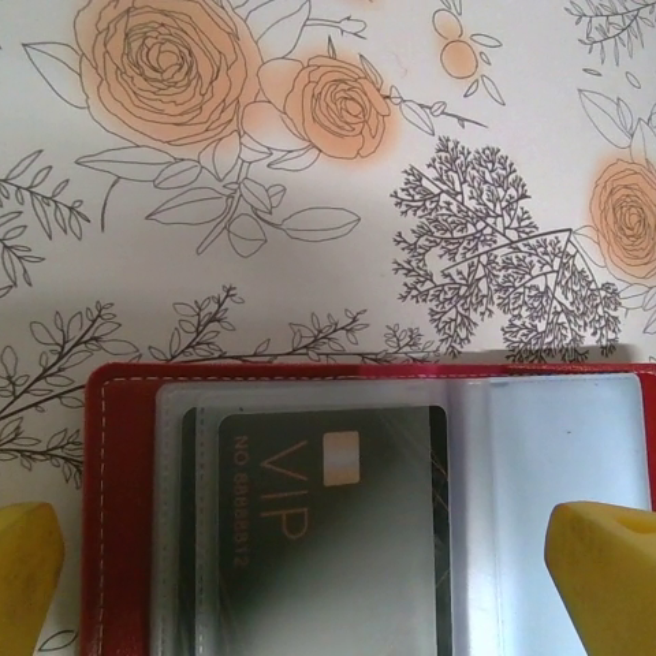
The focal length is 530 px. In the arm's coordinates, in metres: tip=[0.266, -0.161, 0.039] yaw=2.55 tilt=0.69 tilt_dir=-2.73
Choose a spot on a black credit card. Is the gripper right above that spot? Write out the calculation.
Black credit card: pixel (323, 533)
Going straight down, the gripper lands at: (314, 519)
Offset right in the picture ~ 0.001 m
Offset up in the picture ~ -0.003 m
Picture right, in the arm's axes = (cos(yaw), sin(yaw)) = (cos(2.55), sin(2.55)) = (-0.830, 0.558)
Picture up, in the arm's axes = (-sin(yaw), cos(yaw)) = (-0.558, -0.830)
Move = offset right * picture right + offset up * picture up = 0.001 * (-0.830, 0.558) + (-0.003) * (-0.558, -0.830) = (0.001, 0.003) m
Goal = tip + move = (0.266, -0.161) + (0.001, 0.003) = (0.267, -0.158) m
Length of the move = sqrt(0.001**2 + 0.003**2) = 0.003 m
Lined up (within 0.02 m)? 0.003 < 0.02, so yes
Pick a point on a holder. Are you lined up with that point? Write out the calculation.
Holder: pixel (125, 520)
Going straight down, the gripper lands at: (314, 519)
Offset right in the picture ~ -0.033 m
Offset up in the picture ~ 0.001 m
Picture right, in the arm's axes = (cos(yaw), sin(yaw)) = (cos(2.55), sin(2.55)) = (-0.830, 0.558)
Picture up, in the arm's axes = (-sin(yaw), cos(yaw)) = (-0.558, -0.830)
Move = offset right * picture right + offset up * picture up = -0.033 * (-0.830, 0.558) + 0.001 * (-0.558, -0.830) = (0.027, -0.019) m
Goal = tip + move = (0.266, -0.161) + (0.027, -0.019) = (0.293, -0.180) m
Length of the move = sqrt(0.027**2 + (-0.019)**2) = 0.033 m
Lined up (within 0.02 m)? 0.033 >= 0.02, so no
